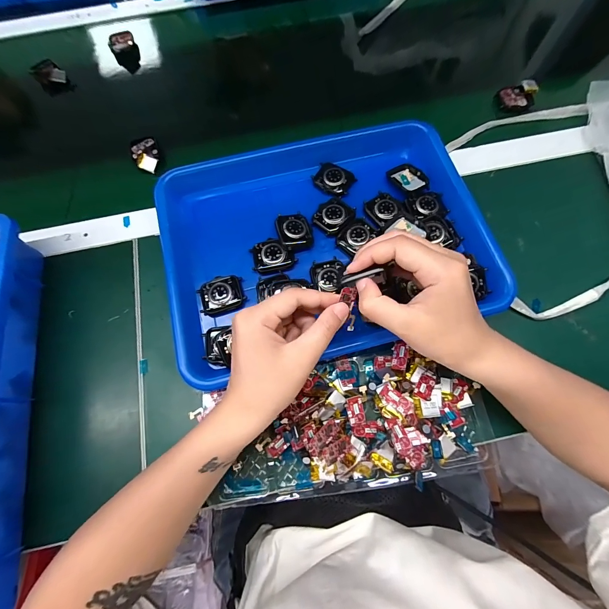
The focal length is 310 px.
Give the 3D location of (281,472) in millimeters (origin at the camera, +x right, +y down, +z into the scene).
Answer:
(-22, 155, 283)

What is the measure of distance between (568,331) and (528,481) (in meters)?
0.531

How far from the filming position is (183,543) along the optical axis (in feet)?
2.372

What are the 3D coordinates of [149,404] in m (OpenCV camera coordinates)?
(-0.156, 0.101, 0.311)

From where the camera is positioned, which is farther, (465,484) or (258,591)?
(465,484)

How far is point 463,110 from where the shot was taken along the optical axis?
831 mm

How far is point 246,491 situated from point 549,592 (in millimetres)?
232

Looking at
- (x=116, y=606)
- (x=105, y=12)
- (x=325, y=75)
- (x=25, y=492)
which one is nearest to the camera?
(x=116, y=606)

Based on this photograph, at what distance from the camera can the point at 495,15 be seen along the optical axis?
0.678 m

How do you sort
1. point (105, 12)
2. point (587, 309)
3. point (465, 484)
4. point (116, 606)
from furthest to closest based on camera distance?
point (105, 12), point (465, 484), point (587, 309), point (116, 606)

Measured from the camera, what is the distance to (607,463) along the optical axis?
9.54 inches

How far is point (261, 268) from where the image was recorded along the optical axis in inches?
12.77

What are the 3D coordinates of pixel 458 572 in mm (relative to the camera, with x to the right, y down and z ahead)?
(108, 188, 216)

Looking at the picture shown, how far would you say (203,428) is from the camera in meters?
0.232

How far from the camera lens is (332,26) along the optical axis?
2.684 feet

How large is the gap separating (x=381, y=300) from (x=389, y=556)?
22.8cm

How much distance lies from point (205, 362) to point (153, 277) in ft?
0.439

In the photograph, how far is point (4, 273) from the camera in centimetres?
29.4

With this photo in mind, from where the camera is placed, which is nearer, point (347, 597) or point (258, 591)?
point (347, 597)

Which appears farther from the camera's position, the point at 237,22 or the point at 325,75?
the point at 325,75

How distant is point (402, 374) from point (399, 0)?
0.603 metres

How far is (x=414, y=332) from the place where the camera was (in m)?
0.224

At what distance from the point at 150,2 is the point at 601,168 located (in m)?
0.733
